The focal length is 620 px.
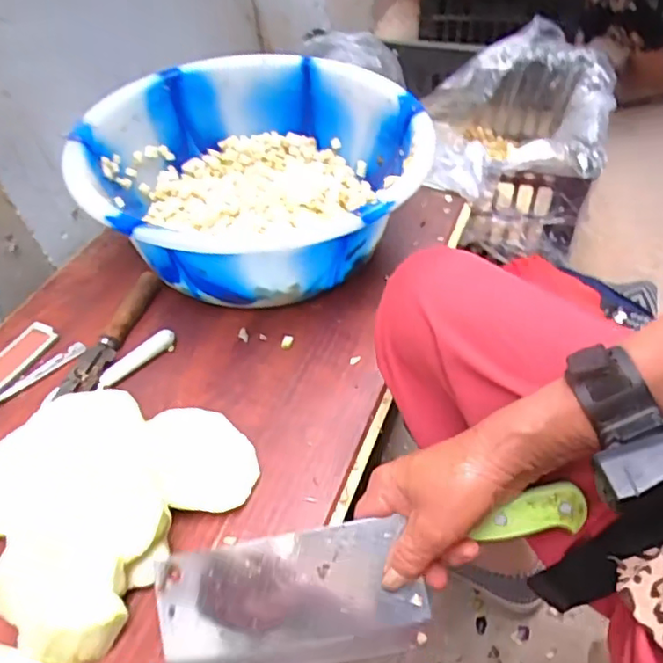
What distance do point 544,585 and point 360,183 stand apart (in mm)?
504

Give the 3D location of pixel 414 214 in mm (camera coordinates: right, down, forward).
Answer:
(101, -143, 754)

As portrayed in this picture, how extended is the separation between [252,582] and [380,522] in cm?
9.3

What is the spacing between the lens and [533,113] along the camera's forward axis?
1.068 metres

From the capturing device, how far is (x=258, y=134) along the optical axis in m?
0.814

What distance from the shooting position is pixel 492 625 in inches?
27.19

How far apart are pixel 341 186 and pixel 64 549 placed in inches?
19.75

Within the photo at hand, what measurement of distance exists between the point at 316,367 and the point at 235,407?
0.282 ft

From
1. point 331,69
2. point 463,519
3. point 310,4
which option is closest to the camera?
point 463,519

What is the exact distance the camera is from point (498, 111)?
3.495 ft

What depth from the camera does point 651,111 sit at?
134.9cm

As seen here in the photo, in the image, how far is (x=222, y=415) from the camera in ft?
1.749

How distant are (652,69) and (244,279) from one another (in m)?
1.181

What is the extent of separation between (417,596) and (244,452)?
0.607ft

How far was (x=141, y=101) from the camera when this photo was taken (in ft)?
2.395

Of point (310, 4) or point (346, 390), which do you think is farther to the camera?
point (310, 4)

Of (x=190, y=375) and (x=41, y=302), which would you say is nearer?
(x=190, y=375)

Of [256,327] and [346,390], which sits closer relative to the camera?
[346,390]

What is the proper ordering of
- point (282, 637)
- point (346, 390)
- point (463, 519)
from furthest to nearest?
point (346, 390) → point (282, 637) → point (463, 519)

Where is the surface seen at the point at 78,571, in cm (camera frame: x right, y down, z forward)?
(-17.5, 16.7, 42.9)

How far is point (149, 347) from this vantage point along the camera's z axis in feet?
1.972

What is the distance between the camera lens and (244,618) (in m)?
0.404

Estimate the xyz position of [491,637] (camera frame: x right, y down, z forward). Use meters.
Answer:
(0.177, 0.337, 0.681)
